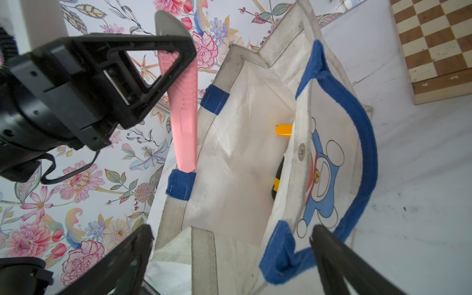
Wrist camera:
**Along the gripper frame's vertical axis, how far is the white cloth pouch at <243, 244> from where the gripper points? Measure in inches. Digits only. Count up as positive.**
-4.4

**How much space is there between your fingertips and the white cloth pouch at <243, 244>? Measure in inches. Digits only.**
5.1

